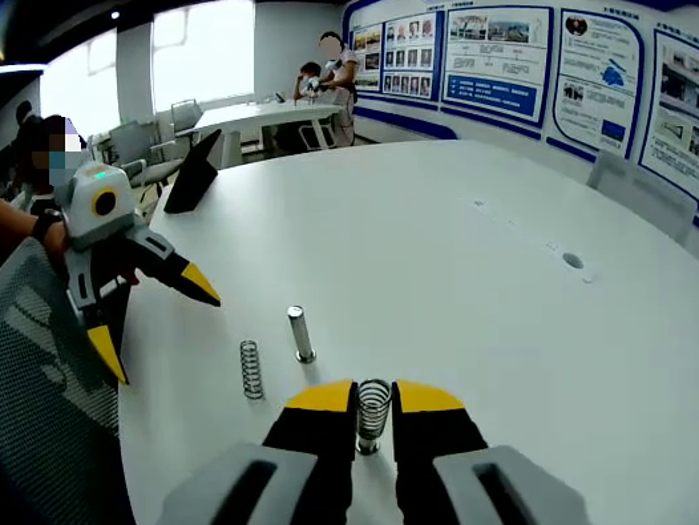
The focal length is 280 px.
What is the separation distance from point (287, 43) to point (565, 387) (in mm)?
4819

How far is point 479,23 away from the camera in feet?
5.293

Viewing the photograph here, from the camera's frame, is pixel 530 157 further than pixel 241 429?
Yes

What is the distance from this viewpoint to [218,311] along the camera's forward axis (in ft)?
0.903

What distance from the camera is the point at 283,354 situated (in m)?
0.236

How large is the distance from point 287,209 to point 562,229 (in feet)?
1.670

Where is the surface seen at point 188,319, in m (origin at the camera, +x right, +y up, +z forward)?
(-0.176, -0.063, 0.264)

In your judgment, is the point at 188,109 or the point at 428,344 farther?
the point at 188,109

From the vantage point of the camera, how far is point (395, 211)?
449 mm

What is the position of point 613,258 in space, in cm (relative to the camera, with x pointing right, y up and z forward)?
(47.0, 0.0, 33.6)

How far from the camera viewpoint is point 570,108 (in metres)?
1.320

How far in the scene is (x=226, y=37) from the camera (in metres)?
2.815

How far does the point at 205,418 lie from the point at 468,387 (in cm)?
21.7

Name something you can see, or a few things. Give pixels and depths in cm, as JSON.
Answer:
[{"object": "loose spring", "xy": [253, 370], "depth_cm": 21.3}]

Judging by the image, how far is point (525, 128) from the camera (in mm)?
1758

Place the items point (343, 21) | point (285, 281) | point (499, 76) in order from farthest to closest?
point (343, 21)
point (499, 76)
point (285, 281)

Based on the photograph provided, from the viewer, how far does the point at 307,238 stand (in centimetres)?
38.7

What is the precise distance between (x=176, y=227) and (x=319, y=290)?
31.5cm
